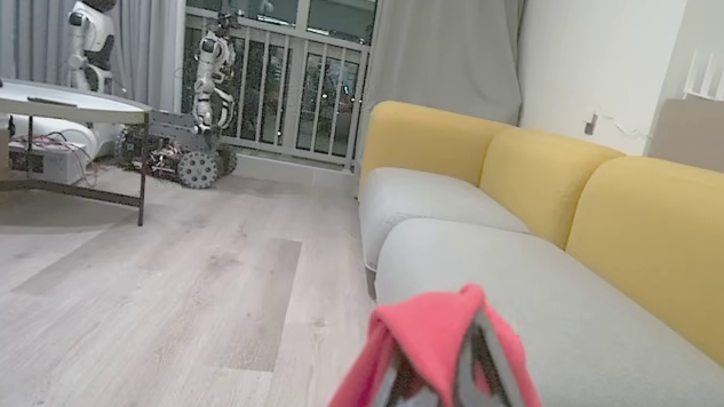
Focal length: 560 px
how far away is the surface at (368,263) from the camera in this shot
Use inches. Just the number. 80.3
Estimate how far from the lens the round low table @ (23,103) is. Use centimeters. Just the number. 215.0
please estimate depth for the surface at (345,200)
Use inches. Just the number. 145.1
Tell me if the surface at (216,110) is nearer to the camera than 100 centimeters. no
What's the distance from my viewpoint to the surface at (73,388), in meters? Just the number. 1.282
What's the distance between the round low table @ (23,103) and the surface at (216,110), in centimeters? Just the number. 139.2
